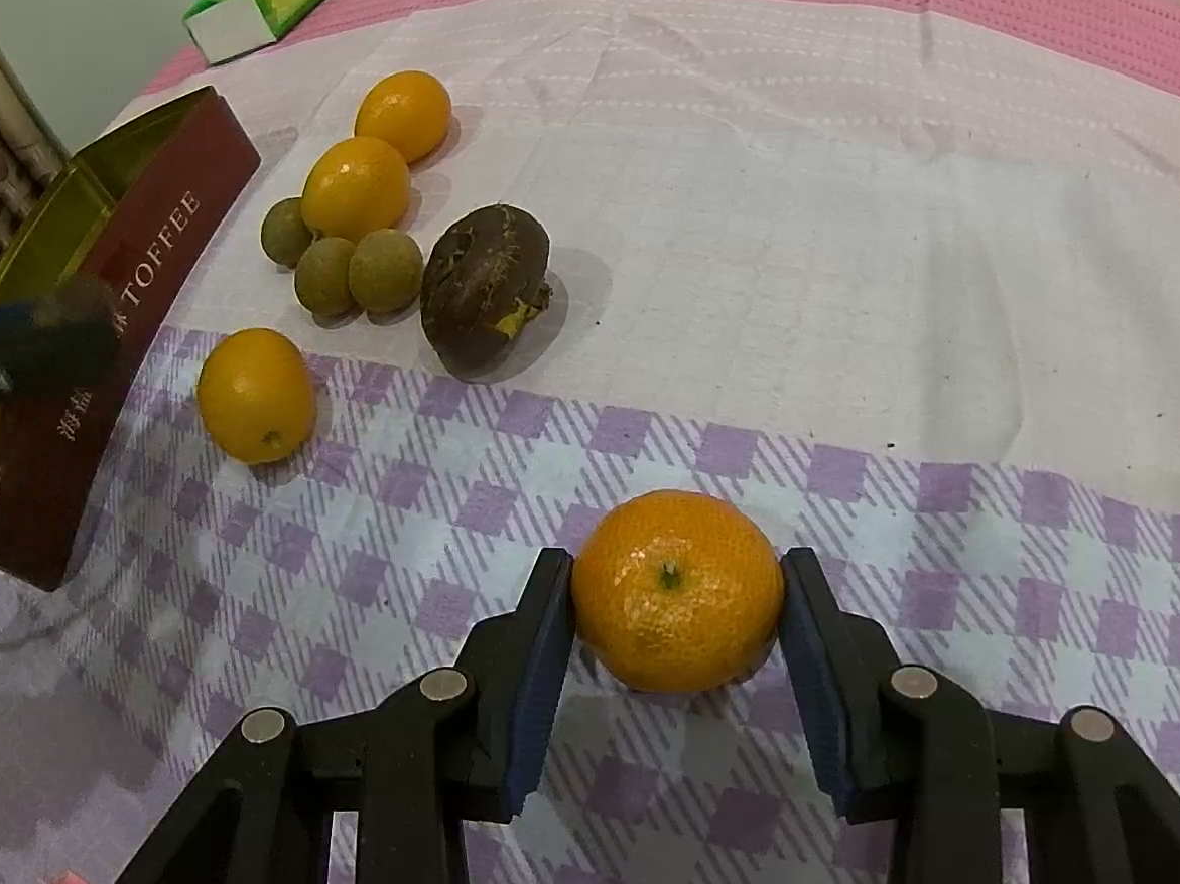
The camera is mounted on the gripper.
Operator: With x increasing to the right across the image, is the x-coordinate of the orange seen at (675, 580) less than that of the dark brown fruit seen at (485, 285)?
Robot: no
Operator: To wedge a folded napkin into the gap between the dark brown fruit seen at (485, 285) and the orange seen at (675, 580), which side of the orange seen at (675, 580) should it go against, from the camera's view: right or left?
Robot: left
